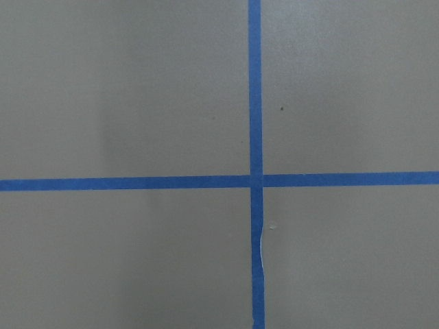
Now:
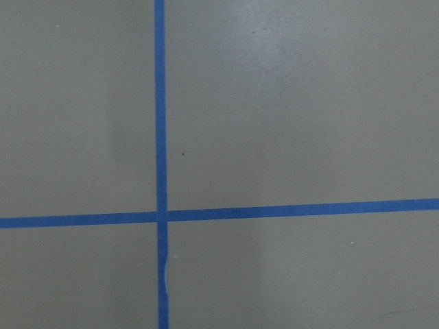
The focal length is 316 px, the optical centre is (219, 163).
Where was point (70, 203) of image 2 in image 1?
[148, 165]
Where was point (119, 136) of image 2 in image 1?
[205, 87]
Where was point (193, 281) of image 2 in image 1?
[292, 255]
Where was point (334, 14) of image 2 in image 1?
out of view
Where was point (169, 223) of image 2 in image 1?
[264, 188]
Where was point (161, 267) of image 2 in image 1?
[255, 239]
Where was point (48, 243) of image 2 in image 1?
[124, 210]
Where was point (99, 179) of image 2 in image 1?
[182, 138]
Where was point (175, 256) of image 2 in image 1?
[271, 226]
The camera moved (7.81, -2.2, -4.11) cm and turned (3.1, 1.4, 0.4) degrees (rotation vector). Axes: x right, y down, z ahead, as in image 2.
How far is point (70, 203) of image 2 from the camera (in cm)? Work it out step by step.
In image 1: (148, 165)
Lens distortion: small
Corrected for the turn = (148, 165) rotated by (-3.1, -1.4, -0.4) degrees = (140, 183)
Parallax in x = 140 − 70 = 70 px
Pixels from centre = 140 − 219 = -79 px
Depth = (focal length × move right − pixels from centre × move ahead) ÷ parallax = (316 × 7.81 − (-79) × (-4.11)) ÷ 70 = (2467.96 − 324.69) ÷ 70 = 2143.27 ÷ 70 = 30.6 cm
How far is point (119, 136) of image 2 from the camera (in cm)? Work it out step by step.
In image 1: (205, 87)
Lens distortion: small
Corrected for the turn = (205, 87) rotated by (-3.1, -1.4, -0.4) degrees = (197, 105)
Parallax in x = 197 − 119 = 78 px
Pixels from centre = 197 − 219 = -22 px
Depth = (focal length × move right − pixels from centre × move ahead) ÷ parallax = (316 × 7.81 − (-22) × (-4.11)) ÷ 78 = (2467.96 − 90.42) ÷ 78 = 2377.54 ÷ 78 = 30.5 cm
